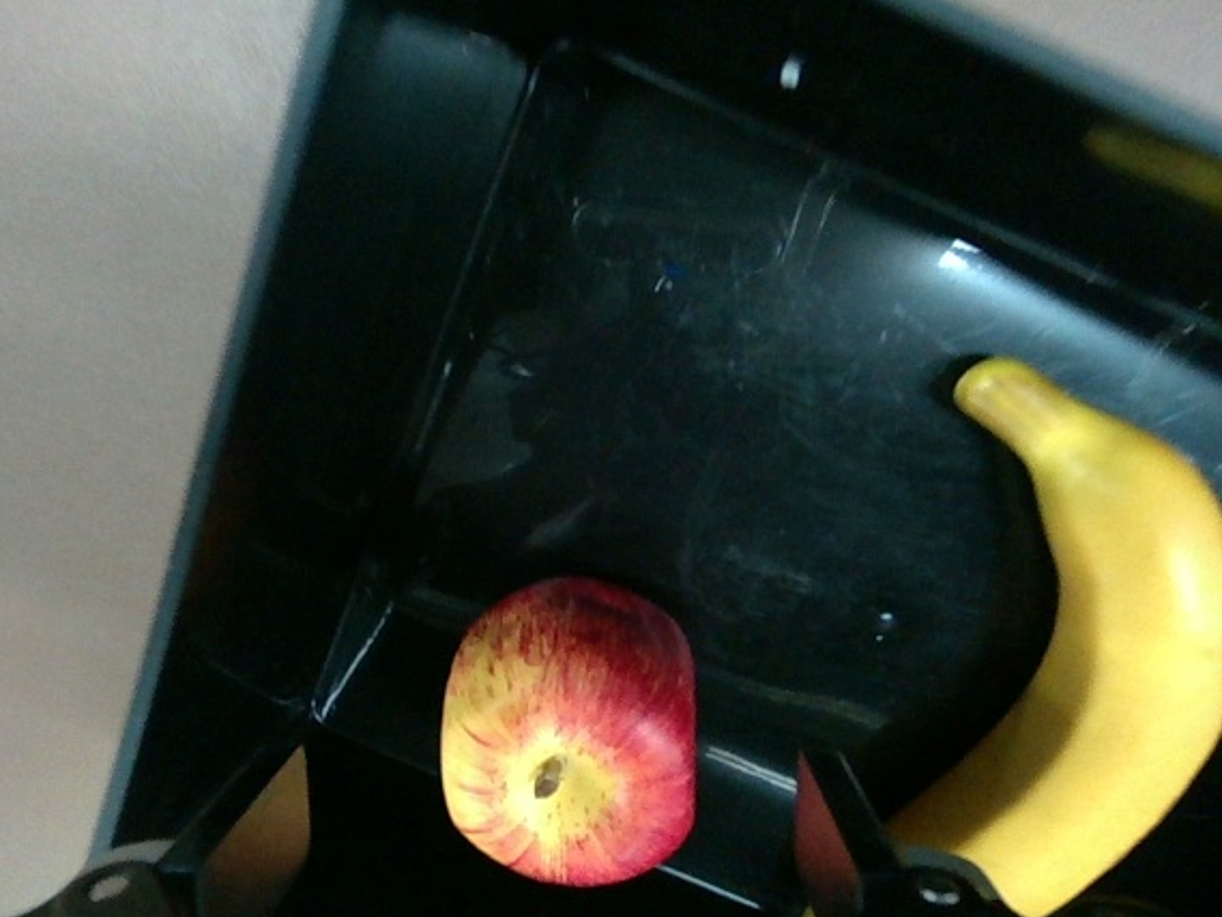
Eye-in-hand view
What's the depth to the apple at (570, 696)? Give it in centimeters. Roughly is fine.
I'd estimate 19 centimeters.
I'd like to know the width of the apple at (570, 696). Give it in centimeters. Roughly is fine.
I'd put it at 6 centimeters.
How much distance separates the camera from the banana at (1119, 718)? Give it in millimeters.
That's 202 millimeters.
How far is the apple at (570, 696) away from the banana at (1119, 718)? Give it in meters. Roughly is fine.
About 0.14 meters.
